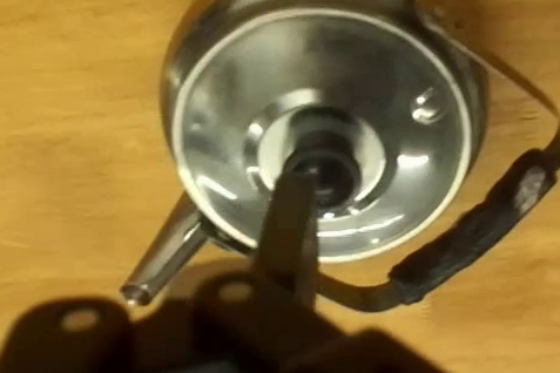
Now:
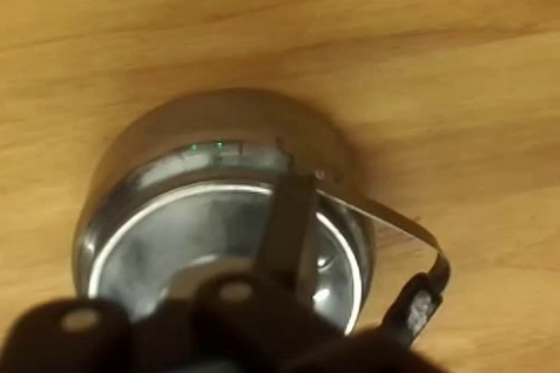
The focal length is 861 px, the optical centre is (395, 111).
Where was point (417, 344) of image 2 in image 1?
[515, 235]
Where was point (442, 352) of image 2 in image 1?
[540, 250]
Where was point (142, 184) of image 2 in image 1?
[237, 6]
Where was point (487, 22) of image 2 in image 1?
out of view
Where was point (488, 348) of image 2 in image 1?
out of view
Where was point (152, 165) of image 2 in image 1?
out of view
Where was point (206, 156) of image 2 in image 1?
out of view
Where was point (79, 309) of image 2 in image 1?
on the gripper
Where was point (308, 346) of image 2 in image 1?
on the gripper
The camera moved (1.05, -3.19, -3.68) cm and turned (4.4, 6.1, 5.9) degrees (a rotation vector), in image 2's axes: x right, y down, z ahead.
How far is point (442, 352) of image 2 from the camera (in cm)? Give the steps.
Match in image 1: (540, 250)
Lens distortion: small
With the camera's turn undone = (540, 250) rotated by (-4.4, -6.1, -5.9) degrees = (465, 305)
Parallax in y = 305 - 352 = -47 px
Pixels from centre = 305 - 111 = 194 px
Depth = (focal length * move down - pixels from centre * move ahead) / parallax = (861 * (-3.19) - 194 * (-3.68)) / (-47) = (-2746.59 - (-713.92)) / (-47) = -2032.67 / (-47) = 43.2 cm
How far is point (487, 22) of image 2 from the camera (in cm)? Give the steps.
Match in image 1: out of view, so can't triangulate
Depth ~ 36.1 cm
